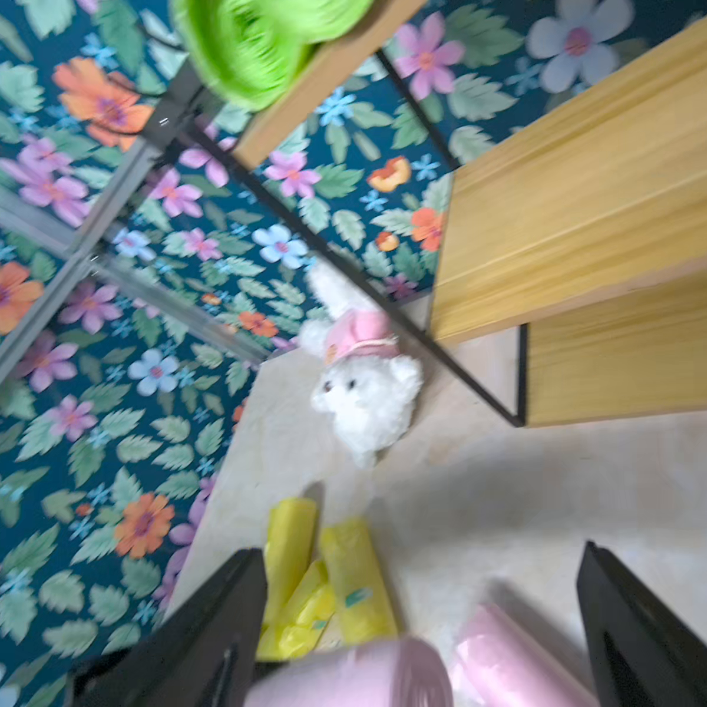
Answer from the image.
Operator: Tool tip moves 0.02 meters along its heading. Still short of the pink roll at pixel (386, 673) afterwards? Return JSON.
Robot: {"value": true}
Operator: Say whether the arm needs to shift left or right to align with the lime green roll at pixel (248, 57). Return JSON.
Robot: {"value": "left"}
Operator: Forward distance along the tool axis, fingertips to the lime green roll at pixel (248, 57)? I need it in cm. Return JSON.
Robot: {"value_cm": 14.9}
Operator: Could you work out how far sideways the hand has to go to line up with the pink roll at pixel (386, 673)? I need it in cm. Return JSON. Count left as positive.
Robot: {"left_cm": 1.7}
